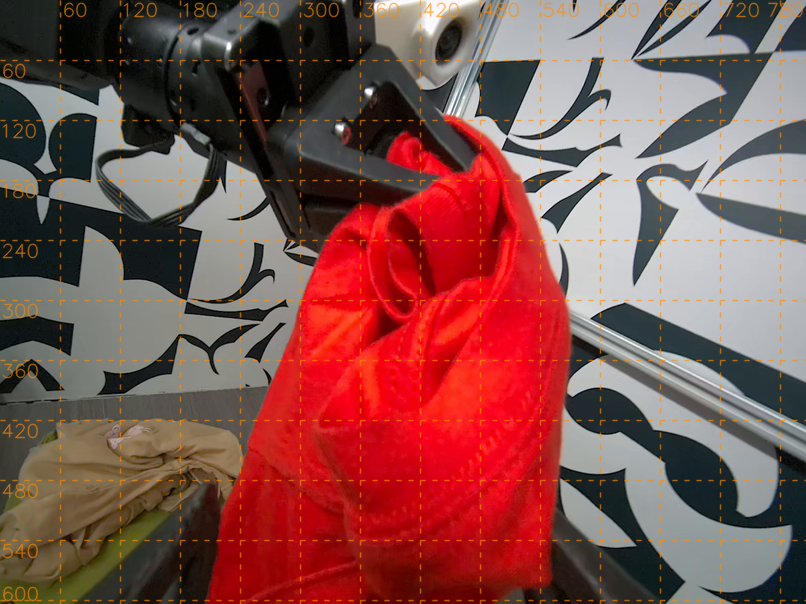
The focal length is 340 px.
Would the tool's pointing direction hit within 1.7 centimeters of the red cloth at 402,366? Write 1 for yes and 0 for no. 0
